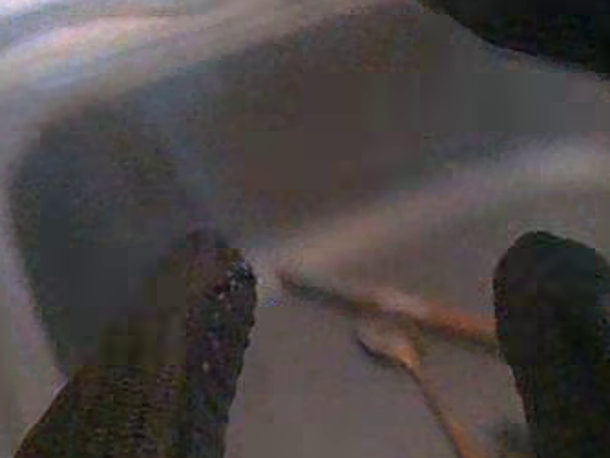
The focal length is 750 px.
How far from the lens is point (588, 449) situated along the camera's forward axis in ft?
0.244

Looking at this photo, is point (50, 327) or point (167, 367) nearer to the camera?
point (167, 367)

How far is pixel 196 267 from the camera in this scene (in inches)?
3.65

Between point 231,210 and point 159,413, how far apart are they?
42.6 cm

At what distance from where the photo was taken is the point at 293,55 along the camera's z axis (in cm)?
47.1

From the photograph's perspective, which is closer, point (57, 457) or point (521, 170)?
point (57, 457)

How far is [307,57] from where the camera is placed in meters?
0.475

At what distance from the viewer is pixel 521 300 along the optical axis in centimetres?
9.4

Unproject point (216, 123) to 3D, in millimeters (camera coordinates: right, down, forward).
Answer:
(-55, -65, 463)

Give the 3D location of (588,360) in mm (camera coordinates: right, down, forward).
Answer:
(29, 13, 75)

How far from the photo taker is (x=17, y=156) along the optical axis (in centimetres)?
36.2

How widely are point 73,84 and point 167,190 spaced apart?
3.23 inches

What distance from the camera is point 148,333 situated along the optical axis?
3.03 inches

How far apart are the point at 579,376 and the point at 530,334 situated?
14 millimetres

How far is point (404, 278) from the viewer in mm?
521

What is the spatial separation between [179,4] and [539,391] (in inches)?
18.16

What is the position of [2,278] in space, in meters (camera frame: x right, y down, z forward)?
(-0.110, 0.018, 0.269)

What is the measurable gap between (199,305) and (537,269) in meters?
0.041

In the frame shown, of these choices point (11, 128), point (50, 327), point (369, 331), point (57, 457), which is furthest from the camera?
point (369, 331)

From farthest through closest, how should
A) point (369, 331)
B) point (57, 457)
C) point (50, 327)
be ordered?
point (369, 331)
point (50, 327)
point (57, 457)

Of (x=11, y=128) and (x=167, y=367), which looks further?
(x=11, y=128)

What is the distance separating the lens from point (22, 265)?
0.913 ft

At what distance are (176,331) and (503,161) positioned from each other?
0.529 m
